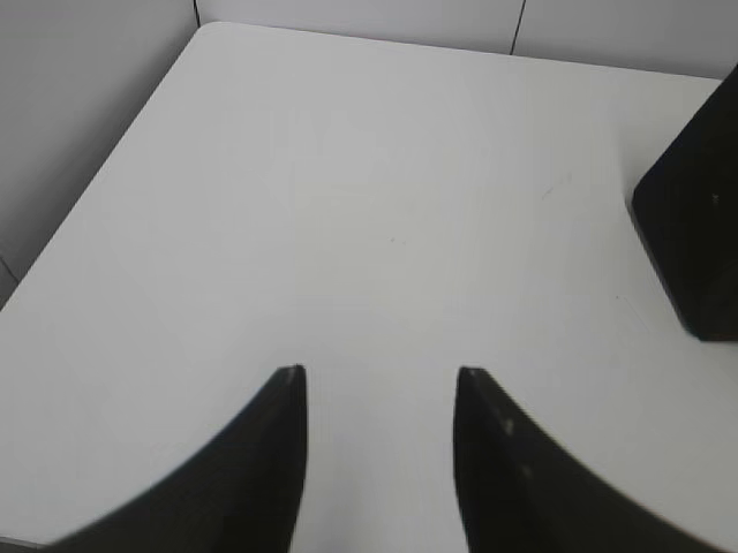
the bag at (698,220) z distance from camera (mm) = 408
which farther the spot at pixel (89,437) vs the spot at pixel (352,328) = spot at pixel (352,328)
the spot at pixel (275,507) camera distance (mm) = 89
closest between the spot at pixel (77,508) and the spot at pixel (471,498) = spot at pixel (471,498)
